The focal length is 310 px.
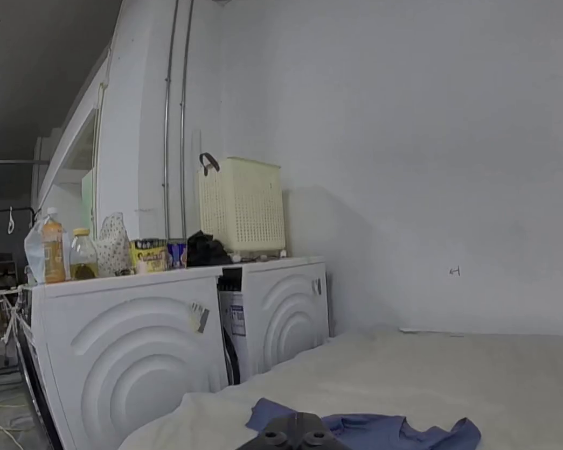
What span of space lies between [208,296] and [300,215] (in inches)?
36.85

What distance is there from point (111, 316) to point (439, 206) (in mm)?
1288

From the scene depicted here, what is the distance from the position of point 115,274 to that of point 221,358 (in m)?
0.469

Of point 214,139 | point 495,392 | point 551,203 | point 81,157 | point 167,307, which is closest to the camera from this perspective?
point 495,392

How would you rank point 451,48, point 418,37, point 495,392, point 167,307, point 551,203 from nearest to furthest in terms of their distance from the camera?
point 495,392, point 167,307, point 551,203, point 451,48, point 418,37

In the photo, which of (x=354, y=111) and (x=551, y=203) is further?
(x=354, y=111)

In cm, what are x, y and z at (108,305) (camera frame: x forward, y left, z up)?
(65.1, 42.3, -17.9)

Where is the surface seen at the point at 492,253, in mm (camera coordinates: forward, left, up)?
(1071, -868, -83)

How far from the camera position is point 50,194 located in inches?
158.54

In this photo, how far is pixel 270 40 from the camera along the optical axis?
1951 mm

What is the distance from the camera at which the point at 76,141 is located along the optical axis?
290.0 cm

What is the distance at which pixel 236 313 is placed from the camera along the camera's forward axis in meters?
1.014

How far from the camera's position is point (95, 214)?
87.86 inches

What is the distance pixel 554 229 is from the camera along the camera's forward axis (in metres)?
0.902

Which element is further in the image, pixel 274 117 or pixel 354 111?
pixel 274 117

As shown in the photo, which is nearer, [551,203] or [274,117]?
[551,203]

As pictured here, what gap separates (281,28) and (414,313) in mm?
1974

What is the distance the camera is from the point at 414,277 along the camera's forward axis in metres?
1.291

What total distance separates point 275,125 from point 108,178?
1.243 metres

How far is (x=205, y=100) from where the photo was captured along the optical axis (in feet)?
6.908

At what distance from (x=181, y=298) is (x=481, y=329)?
46.42 inches

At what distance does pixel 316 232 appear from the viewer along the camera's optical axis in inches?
64.97

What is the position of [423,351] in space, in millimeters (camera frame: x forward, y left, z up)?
(874, -470, -403)
